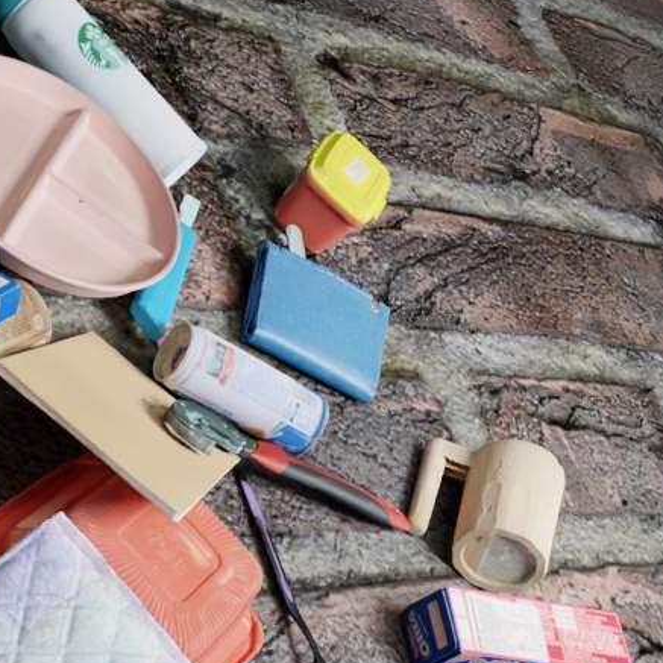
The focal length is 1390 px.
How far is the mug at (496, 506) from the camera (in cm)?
116.9
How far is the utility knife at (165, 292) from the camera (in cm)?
112.0
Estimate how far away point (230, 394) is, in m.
1.036
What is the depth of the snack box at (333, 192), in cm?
125.5
